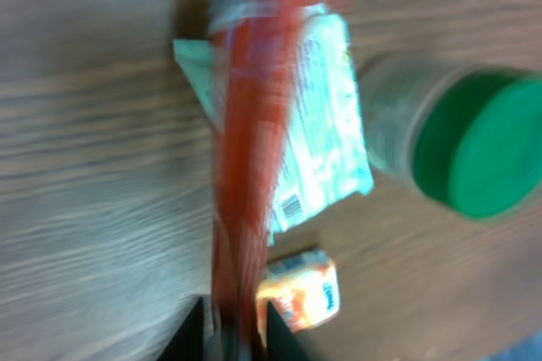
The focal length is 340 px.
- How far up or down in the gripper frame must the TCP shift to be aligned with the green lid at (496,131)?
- Up: 3.6 centimeters
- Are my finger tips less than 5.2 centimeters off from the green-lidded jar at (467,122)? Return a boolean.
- False
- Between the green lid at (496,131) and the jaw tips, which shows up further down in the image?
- The jaw tips
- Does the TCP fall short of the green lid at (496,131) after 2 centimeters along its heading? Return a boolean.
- True
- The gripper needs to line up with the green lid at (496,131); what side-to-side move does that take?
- Right: 10.1 centimeters
